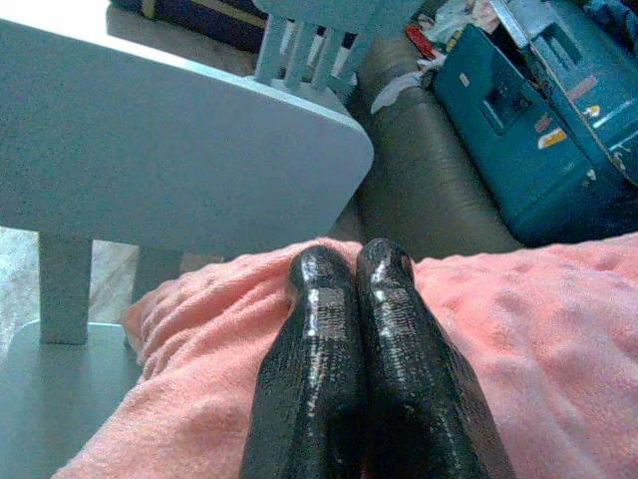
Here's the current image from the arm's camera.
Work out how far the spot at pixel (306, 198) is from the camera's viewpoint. 437 mm from the camera.
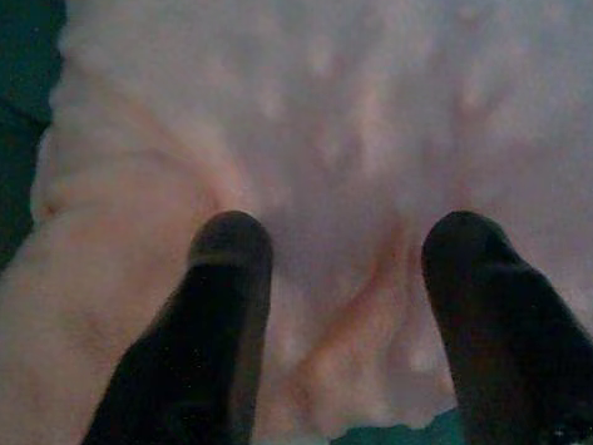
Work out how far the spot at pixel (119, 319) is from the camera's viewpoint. 118 mm from the camera.
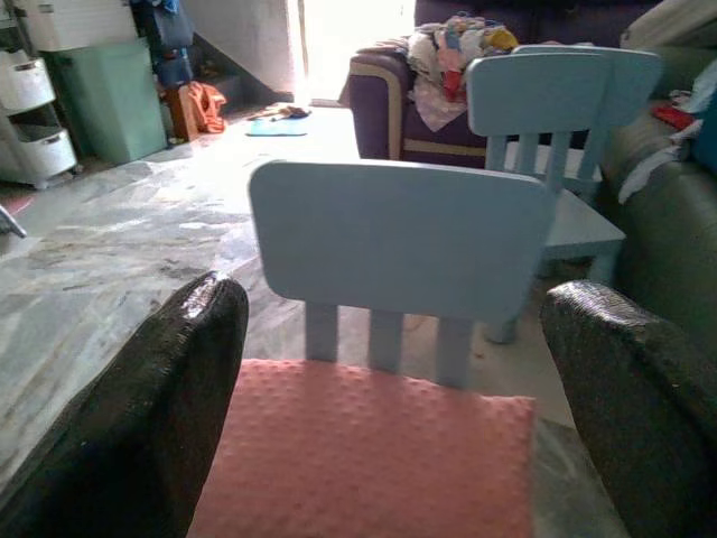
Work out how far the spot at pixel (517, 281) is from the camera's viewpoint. 555 mm from the camera.
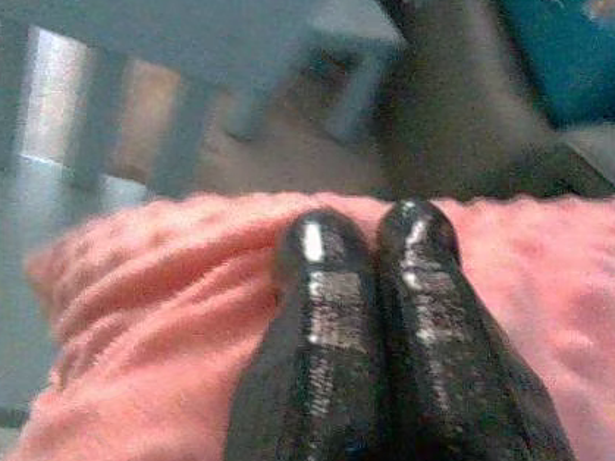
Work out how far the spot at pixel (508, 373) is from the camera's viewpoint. 65 mm from the camera.
